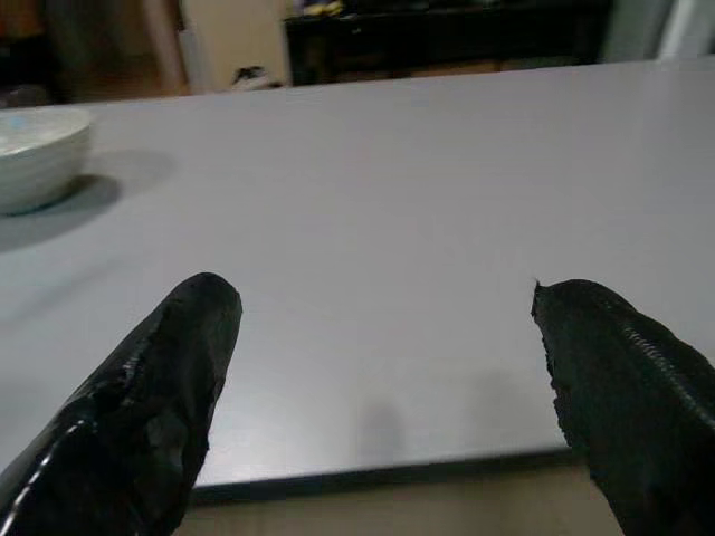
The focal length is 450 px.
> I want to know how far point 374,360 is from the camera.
Approx. 22.3 centimetres
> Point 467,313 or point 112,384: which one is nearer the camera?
Point 112,384
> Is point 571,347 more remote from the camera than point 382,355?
Nope
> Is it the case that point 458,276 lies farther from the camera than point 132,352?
Yep
